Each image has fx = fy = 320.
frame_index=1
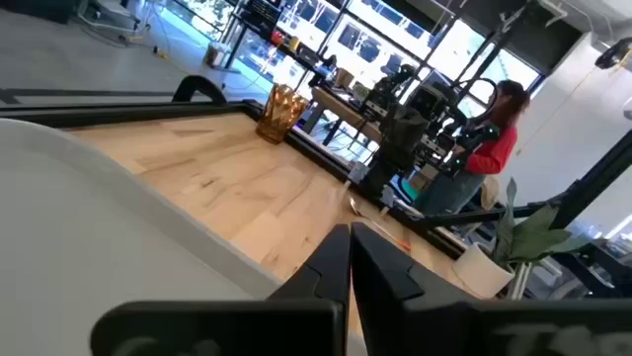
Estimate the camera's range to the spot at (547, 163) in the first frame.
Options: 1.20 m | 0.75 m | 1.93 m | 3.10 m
3.10 m
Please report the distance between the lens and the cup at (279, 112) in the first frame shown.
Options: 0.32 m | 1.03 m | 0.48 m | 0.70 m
0.70 m
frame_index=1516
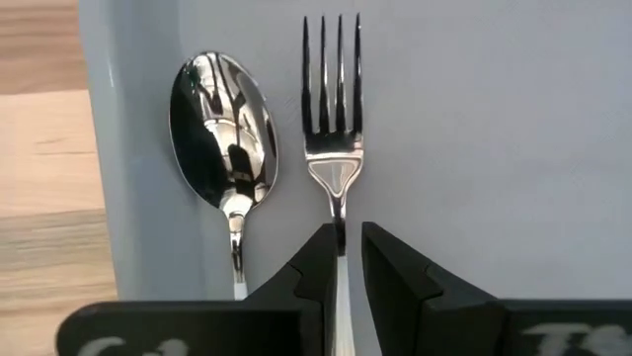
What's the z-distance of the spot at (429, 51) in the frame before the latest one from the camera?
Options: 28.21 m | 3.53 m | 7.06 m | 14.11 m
3.53 m
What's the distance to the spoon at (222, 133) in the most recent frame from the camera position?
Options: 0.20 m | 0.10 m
0.10 m
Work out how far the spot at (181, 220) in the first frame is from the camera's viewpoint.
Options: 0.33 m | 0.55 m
0.33 m
